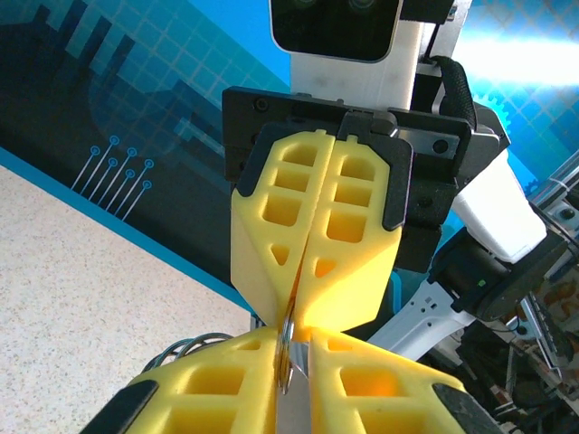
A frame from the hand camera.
**Question:** please estimate depth for the surface at [555, 211]
[a] 450 millimeters [b] 731 millimeters
**Answer:** b

**Question:** Quick one: the surface at [428, 173] nearer the lens than the surface at [327, 299]?
[a] Yes [b] No
**Answer:** b

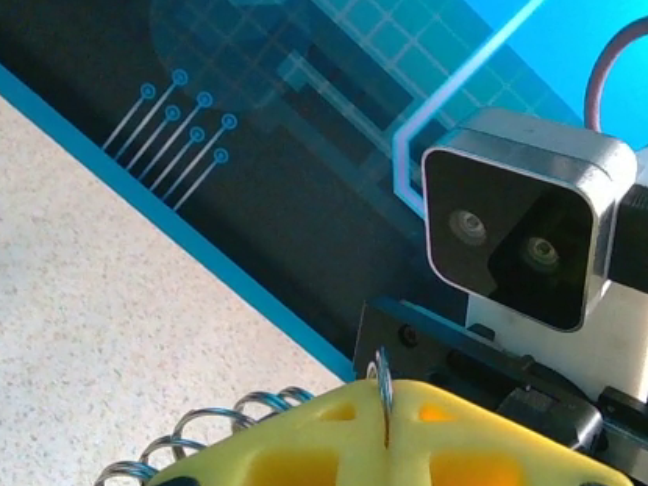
**Question:** please estimate depth for the surface at [39, 108]
[a] 725 millimeters [b] 267 millimeters [c] 440 millimeters
**Answer:** a

**Question:** Quick one: the surface at [512, 333] nearer the lens than the surface at [325, 438]?
[a] No [b] Yes
**Answer:** a

